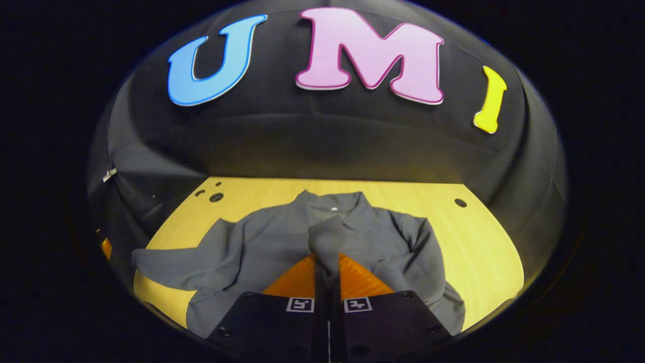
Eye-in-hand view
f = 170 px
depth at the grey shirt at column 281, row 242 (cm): 31.2
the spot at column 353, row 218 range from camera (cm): 37.7
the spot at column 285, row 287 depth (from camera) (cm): 8.1
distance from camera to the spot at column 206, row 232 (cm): 31.6
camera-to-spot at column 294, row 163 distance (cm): 47.1
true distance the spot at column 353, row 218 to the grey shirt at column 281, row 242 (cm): 17.9
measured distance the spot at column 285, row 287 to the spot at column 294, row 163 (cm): 42.2
